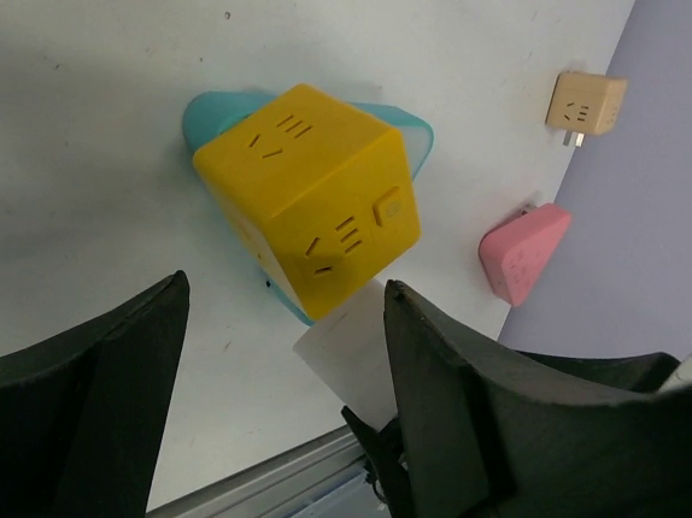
Is the beige cube socket at <586, 102> nearer the camera than the yellow cube socket at <308, 177>, or is it the reverse? Format: JSON Answer: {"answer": "yellow cube socket"}
width of the beige cube socket at <586, 102> (cm)? Format: JSON Answer: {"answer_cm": 7}
Kindly provide the distance between the beige cube socket at <586, 102> and the yellow cube socket at <308, 177>. (in cm) Format: JSON Answer: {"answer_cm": 46}
